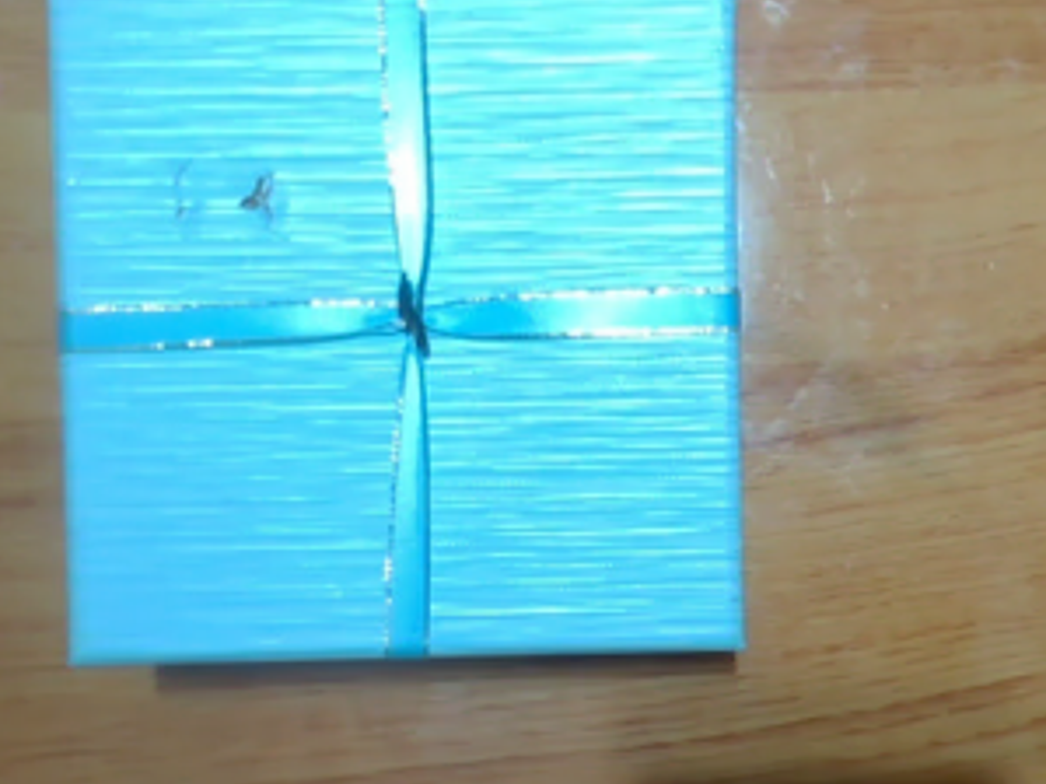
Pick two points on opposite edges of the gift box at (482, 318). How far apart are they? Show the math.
Real size ≈ 14.9 cm
Opposite edges: (62, 324), (737, 315)
Size in pixels = √((737 − 62)² + (324 − 315)²) = 675 px
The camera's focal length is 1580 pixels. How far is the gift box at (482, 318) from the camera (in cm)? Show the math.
Distance from the camera = focal length × real size ÷ size in pixels = 1580 × 14.9 ÷ 675 = 34.9 cm
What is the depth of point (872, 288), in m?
0.425
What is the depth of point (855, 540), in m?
0.427
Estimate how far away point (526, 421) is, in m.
0.351
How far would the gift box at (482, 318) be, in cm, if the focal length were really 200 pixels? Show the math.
Distance from the camera = focal length × real size ÷ size in pixels = 200 × 14.9 ÷ 675 = 4.4 cm
